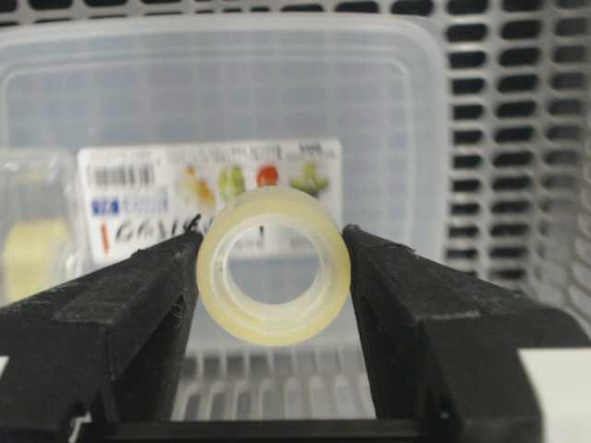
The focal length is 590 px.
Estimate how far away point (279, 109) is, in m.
0.249
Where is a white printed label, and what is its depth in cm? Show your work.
Pixel: (144, 191)
Edge pixels: (85, 208), (341, 172)
Apparent size = √((341 − 85)² + (208 − 172)²) = 259 px
Actual size ≈ 11.4 cm
Depth = focal length × actual size ÷ apparent size = 590 × 11.4 ÷ 259 = 26.0 cm
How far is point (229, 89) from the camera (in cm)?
24.7
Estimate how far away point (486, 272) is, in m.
0.355
